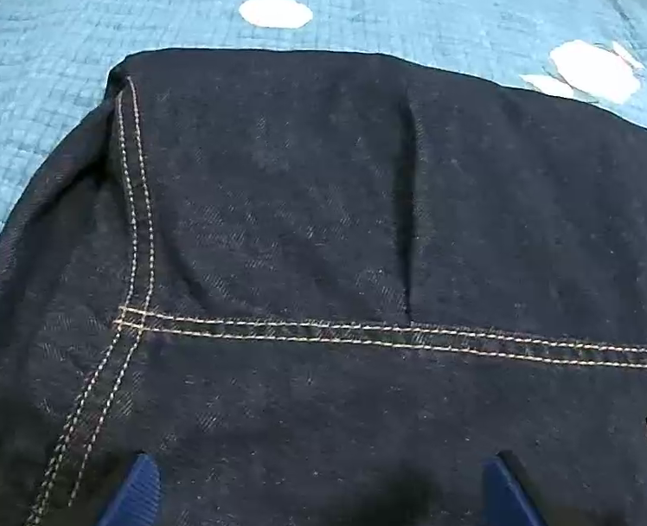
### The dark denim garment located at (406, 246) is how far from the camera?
6.8 inches

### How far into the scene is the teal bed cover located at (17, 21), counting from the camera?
10.6 inches

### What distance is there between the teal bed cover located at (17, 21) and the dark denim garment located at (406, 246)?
11.2 inches

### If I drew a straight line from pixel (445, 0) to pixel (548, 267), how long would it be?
10.8 inches

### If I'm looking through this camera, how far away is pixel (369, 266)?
6.6 inches

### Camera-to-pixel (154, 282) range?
6.3 inches

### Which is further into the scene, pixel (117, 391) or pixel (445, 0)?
Pixel (445, 0)

